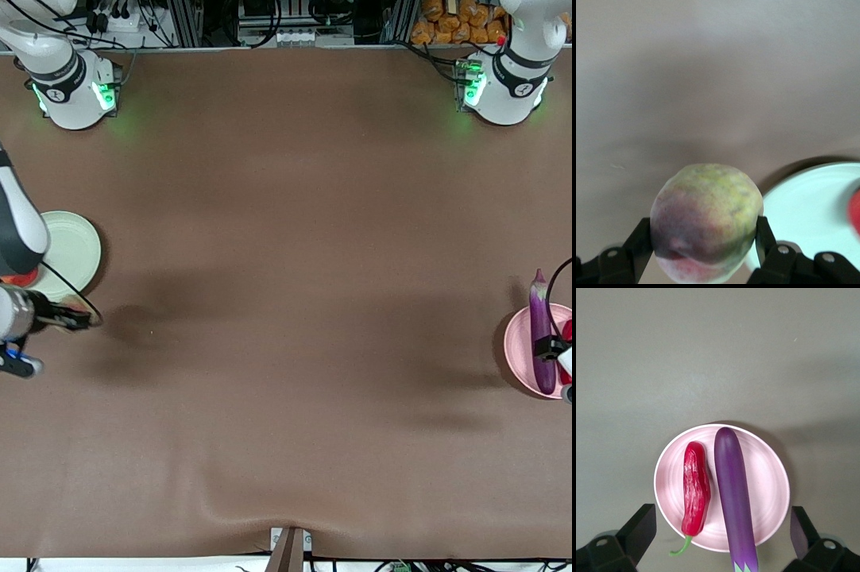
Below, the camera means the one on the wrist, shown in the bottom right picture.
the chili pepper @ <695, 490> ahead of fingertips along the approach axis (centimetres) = 15.0
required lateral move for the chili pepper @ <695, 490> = left
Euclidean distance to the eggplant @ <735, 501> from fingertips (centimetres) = 14.1
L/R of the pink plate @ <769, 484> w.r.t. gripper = right
